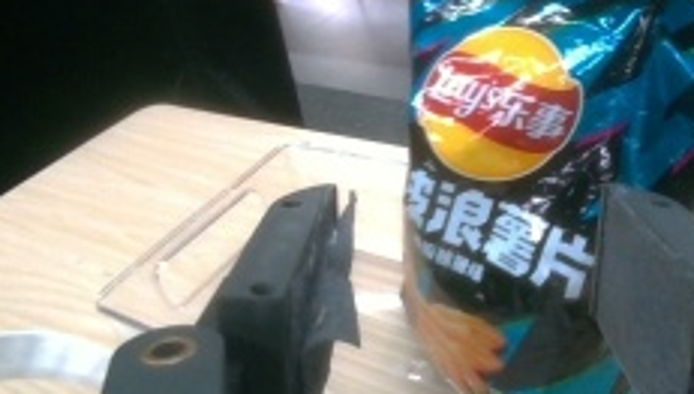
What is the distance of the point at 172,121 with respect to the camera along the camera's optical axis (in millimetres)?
641

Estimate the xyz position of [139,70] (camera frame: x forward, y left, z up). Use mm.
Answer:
(1507, 458, 282)

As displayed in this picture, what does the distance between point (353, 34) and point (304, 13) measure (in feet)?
1.11

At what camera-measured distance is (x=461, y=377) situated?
276mm

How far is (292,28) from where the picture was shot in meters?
2.45

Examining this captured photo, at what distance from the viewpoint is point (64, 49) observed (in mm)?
1376

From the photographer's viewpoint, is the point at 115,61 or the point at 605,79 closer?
the point at 605,79

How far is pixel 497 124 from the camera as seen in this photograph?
0.23 metres

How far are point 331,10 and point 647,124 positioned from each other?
2.43 m

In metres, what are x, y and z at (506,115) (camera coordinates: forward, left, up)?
(0.228, -0.057, 0.029)

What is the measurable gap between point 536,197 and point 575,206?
0.01 metres

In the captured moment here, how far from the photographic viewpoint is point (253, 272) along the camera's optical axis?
0.08 metres

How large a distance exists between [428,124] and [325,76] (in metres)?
1.87

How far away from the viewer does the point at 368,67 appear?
2.07 m

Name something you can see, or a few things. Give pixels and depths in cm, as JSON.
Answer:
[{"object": "bag", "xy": [542, 163], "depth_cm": 22.4}]

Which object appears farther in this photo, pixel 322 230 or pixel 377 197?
pixel 377 197

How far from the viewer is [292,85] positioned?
5.166 ft

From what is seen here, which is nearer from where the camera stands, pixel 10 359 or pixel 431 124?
pixel 431 124
